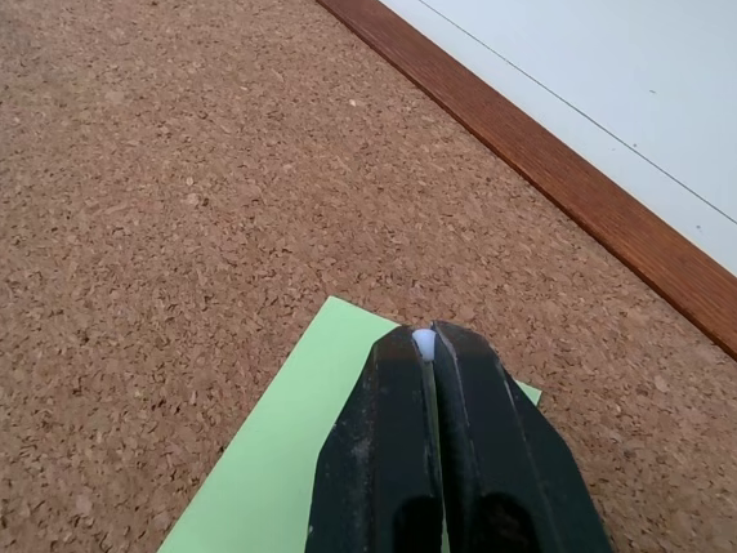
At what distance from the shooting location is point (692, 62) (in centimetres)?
19.2

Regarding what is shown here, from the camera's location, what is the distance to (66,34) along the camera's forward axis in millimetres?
178

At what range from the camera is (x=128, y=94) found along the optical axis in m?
0.160

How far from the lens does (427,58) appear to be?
170 mm

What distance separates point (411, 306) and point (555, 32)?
145 millimetres

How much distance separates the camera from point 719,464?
9.9 cm

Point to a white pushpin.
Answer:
[423, 346]

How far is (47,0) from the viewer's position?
19.0 cm

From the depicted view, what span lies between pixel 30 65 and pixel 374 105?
115mm

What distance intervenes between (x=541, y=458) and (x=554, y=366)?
1.99 inches

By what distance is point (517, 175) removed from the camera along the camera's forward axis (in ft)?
0.469

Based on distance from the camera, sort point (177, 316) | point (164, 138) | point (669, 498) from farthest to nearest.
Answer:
point (164, 138)
point (177, 316)
point (669, 498)

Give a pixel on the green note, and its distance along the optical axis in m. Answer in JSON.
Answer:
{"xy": [280, 495], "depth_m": 0.094}

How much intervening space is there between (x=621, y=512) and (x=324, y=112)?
13.0 centimetres

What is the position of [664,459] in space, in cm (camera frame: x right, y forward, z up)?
(6.0, 9.9, -3.7)

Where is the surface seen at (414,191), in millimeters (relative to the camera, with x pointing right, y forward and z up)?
(12, 139, 23)

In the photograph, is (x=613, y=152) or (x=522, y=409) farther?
(x=613, y=152)

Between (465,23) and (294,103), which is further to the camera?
(465,23)

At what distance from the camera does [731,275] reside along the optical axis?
12.2cm
